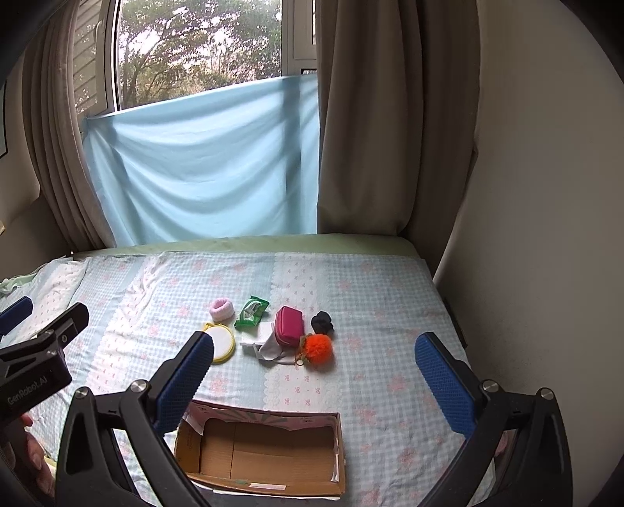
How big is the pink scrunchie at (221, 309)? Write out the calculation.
Real span ≈ 6.7 cm
Edge pixels: (217, 298), (225, 321)
Span in the image = √((225 - 217)² + (321 - 298)²) = 24 px
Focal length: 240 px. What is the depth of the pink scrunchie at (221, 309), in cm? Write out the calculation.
Depth = focal length · real span / span in the image = 240 · 6.7 / 24 = 67.0 cm
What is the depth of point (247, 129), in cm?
84.6
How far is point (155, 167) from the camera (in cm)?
89.2
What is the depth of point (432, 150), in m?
0.70
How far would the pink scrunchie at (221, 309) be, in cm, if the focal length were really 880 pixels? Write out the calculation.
Depth = focal length · real span / span in the image = 880 · 6.7 / 24 = 245.7 cm
